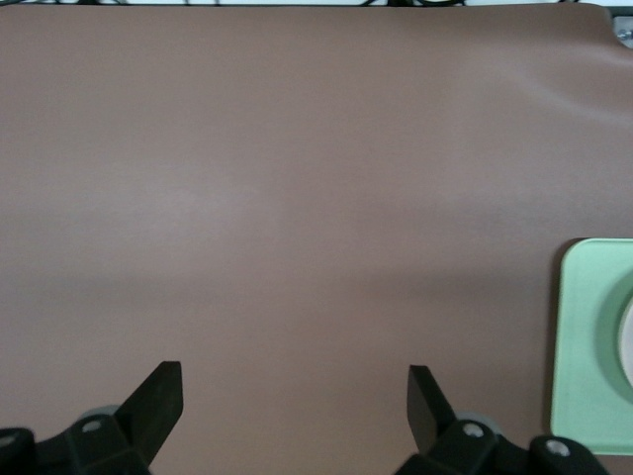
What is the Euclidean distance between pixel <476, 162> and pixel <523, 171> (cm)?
5.8 centimeters.

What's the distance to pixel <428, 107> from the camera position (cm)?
44.7 centimeters.

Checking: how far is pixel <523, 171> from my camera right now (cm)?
45.1 centimeters.

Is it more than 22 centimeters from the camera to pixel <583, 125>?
Yes.

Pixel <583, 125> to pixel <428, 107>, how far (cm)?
18.3 centimeters.

